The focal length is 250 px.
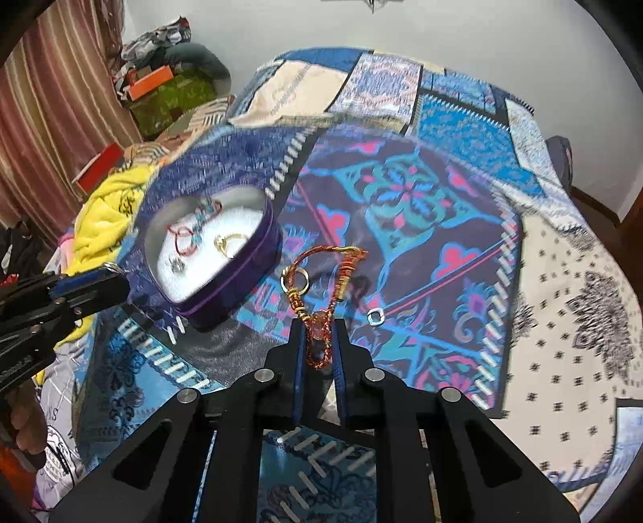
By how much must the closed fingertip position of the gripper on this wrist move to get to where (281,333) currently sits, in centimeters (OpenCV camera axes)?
(-2.1, 0.5, 1.8)

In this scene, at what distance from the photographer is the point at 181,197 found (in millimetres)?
175

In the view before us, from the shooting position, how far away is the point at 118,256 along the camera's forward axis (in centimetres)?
19.9

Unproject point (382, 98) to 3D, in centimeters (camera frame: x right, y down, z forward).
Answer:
(14.5, -35.2, 42.2)

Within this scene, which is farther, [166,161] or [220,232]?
[166,161]

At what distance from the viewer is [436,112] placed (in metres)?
0.392

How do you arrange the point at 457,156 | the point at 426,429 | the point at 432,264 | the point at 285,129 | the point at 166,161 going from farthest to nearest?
1. the point at 166,161
2. the point at 457,156
3. the point at 285,129
4. the point at 432,264
5. the point at 426,429

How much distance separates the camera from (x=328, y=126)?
0.238 m

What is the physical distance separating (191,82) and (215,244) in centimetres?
163.6

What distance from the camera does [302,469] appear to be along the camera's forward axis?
9.4cm

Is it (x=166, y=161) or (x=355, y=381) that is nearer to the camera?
(x=355, y=381)

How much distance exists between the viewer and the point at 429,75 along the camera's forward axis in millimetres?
423

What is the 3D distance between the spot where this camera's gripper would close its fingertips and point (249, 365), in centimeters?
4.5

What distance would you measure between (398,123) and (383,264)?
27.7 cm

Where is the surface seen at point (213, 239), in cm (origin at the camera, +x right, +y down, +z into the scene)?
(-6.9, -1.8, 15.9)

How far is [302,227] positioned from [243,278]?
6.2 cm

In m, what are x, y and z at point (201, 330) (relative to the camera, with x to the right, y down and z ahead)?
(-0.073, 0.042, 0.146)

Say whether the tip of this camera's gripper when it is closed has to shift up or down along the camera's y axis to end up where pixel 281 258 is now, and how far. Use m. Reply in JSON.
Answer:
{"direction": "up", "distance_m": 0.042}

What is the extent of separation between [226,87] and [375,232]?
1.773 metres

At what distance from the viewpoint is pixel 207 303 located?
13.2 cm

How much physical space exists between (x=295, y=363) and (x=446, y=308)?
0.112 m

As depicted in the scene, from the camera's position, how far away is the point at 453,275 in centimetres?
14.9

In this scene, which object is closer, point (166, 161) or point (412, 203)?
point (412, 203)

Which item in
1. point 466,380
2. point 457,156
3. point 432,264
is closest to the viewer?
point 466,380

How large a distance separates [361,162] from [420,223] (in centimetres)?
7.5

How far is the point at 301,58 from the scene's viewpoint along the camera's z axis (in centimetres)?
47.1

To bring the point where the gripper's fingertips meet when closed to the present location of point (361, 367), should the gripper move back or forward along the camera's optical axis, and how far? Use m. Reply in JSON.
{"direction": "back", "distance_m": 0.046}
